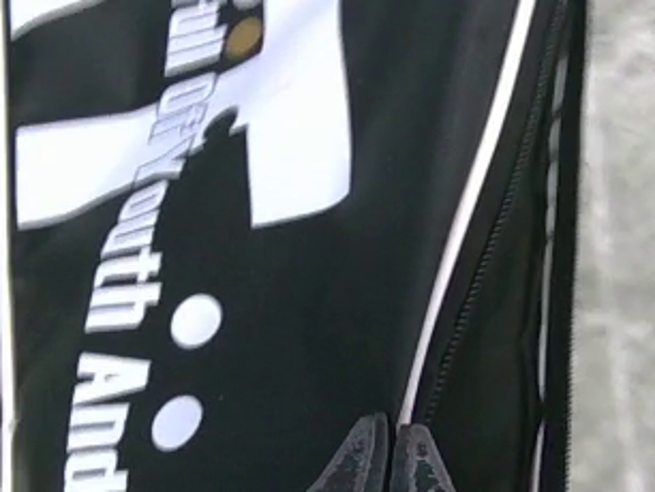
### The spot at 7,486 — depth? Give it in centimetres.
25.6 centimetres.

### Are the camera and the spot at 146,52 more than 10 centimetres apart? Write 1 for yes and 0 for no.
1

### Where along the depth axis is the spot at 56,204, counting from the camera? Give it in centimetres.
27.8 centimetres.

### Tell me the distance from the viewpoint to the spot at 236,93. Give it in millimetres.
259 millimetres.

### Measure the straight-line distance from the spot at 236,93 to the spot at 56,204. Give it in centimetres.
6.9 centimetres.

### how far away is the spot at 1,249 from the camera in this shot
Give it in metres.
0.277 metres.

